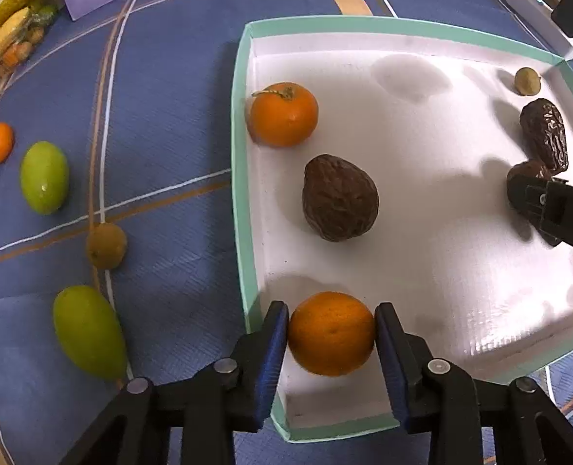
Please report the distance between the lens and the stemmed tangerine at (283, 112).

The camera is 137mm from the stemmed tangerine at (283, 112).

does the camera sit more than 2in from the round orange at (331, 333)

yes

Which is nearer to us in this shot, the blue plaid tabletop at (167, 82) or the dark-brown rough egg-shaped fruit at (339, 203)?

It looks like the dark-brown rough egg-shaped fruit is nearer.

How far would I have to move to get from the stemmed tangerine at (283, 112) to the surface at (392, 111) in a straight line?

Roughly 75mm.

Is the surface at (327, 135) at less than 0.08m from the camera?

no

